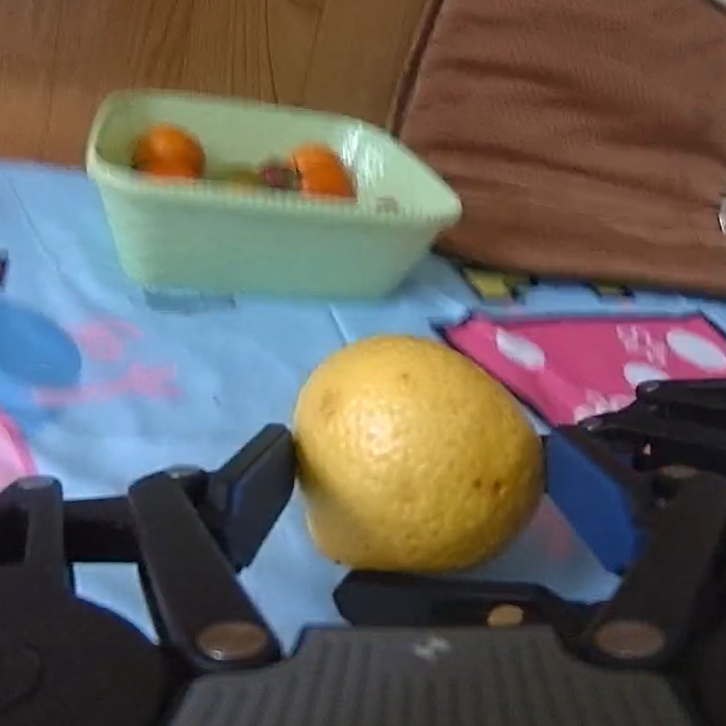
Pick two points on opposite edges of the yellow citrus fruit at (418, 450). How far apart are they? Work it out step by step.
True size ≈ 5.3 cm
Edge pixels: (418, 338), (418, 573)
Size in pixels = 573 − 338 = 235 px
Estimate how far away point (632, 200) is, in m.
0.576
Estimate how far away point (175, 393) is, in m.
0.222
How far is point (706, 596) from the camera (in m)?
0.067
